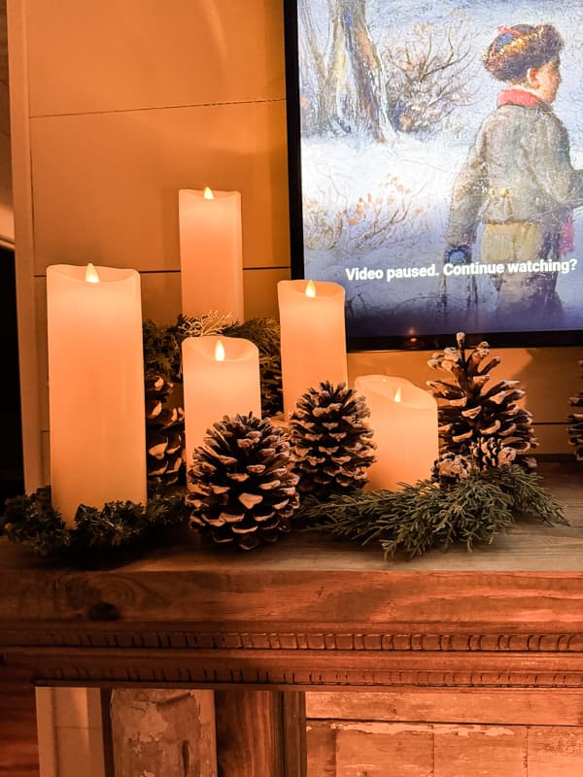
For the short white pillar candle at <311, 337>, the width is 5.9 cm.
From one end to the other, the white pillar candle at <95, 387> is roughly 18.9 cm.
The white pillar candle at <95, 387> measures 7.3 cm across.
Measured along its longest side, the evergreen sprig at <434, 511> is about 20.2 cm.
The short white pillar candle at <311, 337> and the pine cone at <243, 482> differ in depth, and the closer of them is the pine cone.
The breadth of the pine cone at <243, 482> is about 8.3 cm.
